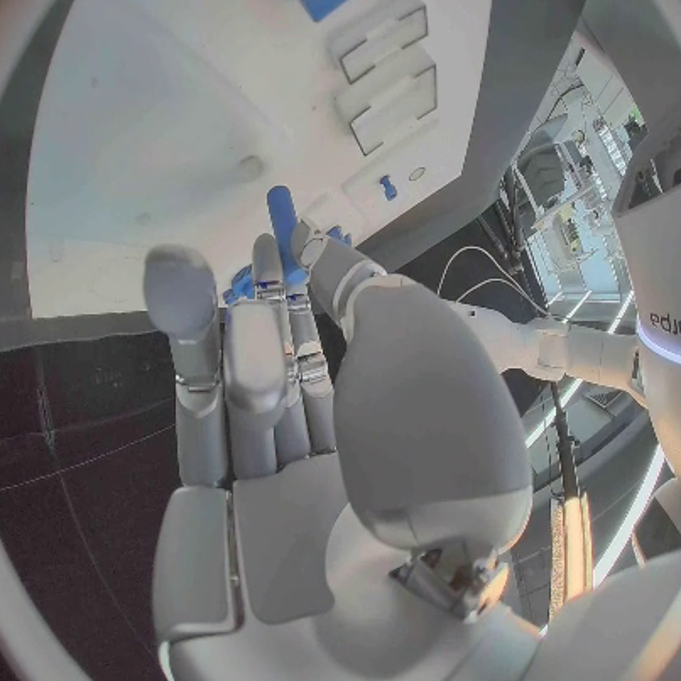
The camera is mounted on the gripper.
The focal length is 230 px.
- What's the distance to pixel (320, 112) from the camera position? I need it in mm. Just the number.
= 118
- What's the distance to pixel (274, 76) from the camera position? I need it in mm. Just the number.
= 84
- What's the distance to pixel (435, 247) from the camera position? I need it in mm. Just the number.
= 689
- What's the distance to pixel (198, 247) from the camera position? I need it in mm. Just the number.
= 176
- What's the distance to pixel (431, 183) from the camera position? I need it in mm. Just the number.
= 275
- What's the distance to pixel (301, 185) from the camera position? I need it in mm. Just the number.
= 175
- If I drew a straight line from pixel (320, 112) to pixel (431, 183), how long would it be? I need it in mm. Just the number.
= 220
